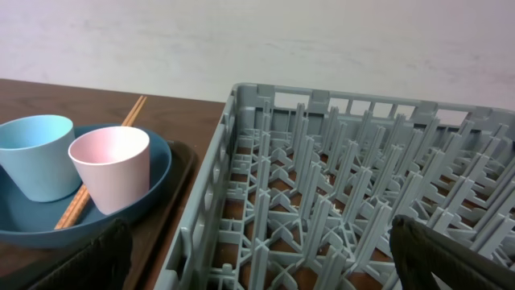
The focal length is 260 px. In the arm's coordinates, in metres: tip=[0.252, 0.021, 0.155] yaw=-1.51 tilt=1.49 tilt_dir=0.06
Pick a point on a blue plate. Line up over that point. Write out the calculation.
Blue plate: at (29, 217)
Going straight down, the gripper lands: below the picture
Offset right in the picture ≈ -0.242 m
Offset up in the picture ≈ 0.141 m
Picture right, in the arm's axes = (cos(yaw), sin(yaw)) = (cos(-1.51), sin(-1.51)) = (0.061, -0.998)
Picture up, in the arm's axes = (-sin(yaw), cos(yaw)) = (0.998, 0.061)
Move = offset right × picture right + offset up × picture up = -0.242 × (0.061, -0.998) + 0.141 × (0.998, 0.061) = (0.126, 0.250) m
New position = tip + move = (0.252, 0.021) + (0.126, 0.250) = (0.378, 0.271) m
Distance to move = √(0.126² + 0.250²) = 0.280 m
Already lined up (within 0.02 m)? 0.280 ≥ 0.02, so no
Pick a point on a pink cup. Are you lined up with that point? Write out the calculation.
Pink cup: at (109, 152)
Going straight down, the gripper lands: below the picture
Offset right in the picture ≈ -0.167 m
Offset up in the picture ≈ 0.195 m
Picture right, in the arm's axes = (cos(yaw), sin(yaw)) = (cos(-1.51), sin(-1.51)) = (0.061, -0.998)
Picture up, in the arm's axes = (-sin(yaw), cos(yaw)) = (0.998, 0.061)
Move = offset right × picture right + offset up × picture up = -0.167 × (0.061, -0.998) + 0.195 × (0.998, 0.061) = (0.184, 0.179) m
New position = tip + move = (0.252, 0.021) + (0.184, 0.179) = (0.436, 0.200) m
Distance to move = √(0.184² + 0.179²) = 0.257 m
Lined up (within 0.02 m)? 0.257 ≥ 0.02, so no
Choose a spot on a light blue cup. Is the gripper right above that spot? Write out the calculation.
Light blue cup: at (36, 136)
Going straight down, the gripper lands: below the picture
Offset right in the picture ≈ -0.260 m
Offset up in the picture ≈ 0.206 m
Picture right, in the arm's axes = (cos(yaw), sin(yaw)) = (cos(-1.51), sin(-1.51)) = (0.061, -0.998)
Picture up, in the arm's axes = (-sin(yaw), cos(yaw)) = (0.998, 0.061)
Move = offset right × picture right + offset up × picture up = -0.260 × (0.061, -0.998) + 0.206 × (0.998, 0.061) = (0.190, 0.272) m
New position = tip + move = (0.252, 0.021) + (0.190, 0.272) = (0.442, 0.293) m
Distance to move = √(0.190² + 0.272²) = 0.332 m
Lined up (within 0.02 m)? 0.332 ≥ 0.02, so no
